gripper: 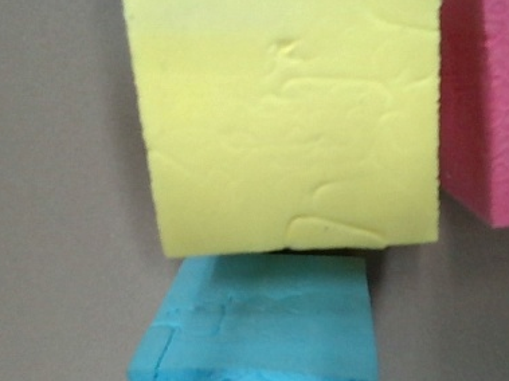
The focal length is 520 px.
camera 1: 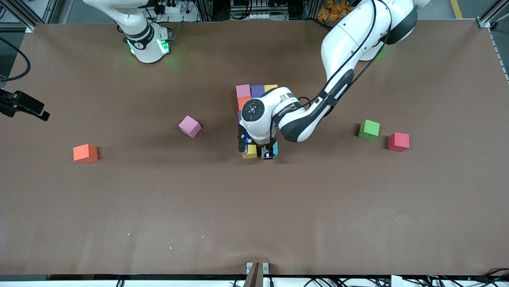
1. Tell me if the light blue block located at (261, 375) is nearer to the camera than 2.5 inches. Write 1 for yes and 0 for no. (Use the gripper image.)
0
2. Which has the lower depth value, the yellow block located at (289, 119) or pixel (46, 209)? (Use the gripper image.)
The yellow block located at (289, 119)
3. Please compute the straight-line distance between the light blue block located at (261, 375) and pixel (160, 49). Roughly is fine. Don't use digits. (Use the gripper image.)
Three inches
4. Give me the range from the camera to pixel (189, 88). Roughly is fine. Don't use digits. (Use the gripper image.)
Four inches
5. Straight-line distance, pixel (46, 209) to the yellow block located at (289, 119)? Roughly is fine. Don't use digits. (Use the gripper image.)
Four inches
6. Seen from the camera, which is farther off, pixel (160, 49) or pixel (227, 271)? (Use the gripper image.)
Pixel (227, 271)
